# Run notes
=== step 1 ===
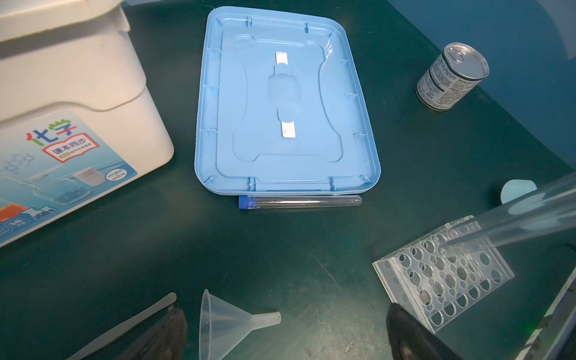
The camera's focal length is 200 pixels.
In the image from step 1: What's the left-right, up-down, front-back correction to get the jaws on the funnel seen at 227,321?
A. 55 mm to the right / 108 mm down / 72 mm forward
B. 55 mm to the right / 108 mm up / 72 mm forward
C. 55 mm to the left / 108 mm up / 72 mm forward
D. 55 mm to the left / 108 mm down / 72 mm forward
D. 55 mm to the left / 108 mm down / 72 mm forward

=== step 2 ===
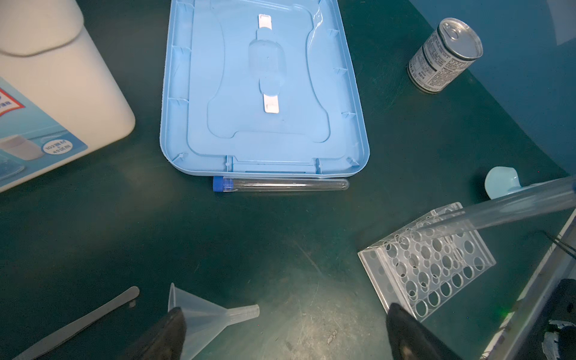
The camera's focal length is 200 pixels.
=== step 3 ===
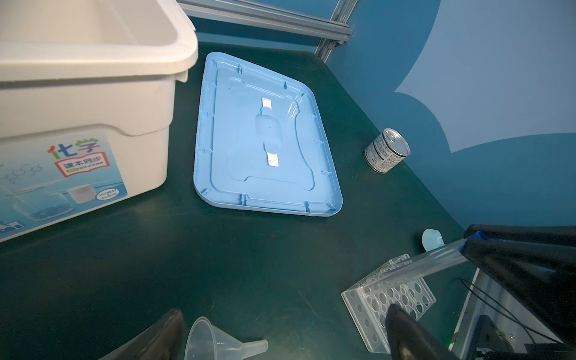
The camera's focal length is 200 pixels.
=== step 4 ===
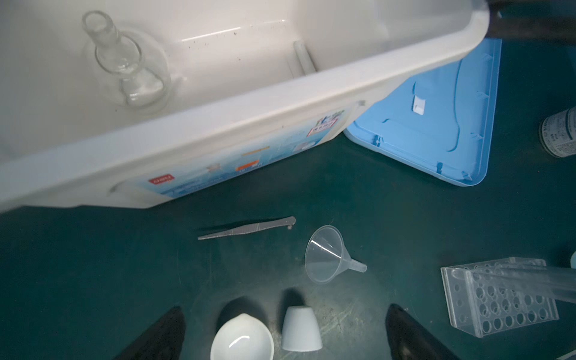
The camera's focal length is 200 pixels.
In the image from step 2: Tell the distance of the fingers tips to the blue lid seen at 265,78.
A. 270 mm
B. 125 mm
A. 270 mm

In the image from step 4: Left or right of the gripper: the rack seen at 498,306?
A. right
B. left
A. right

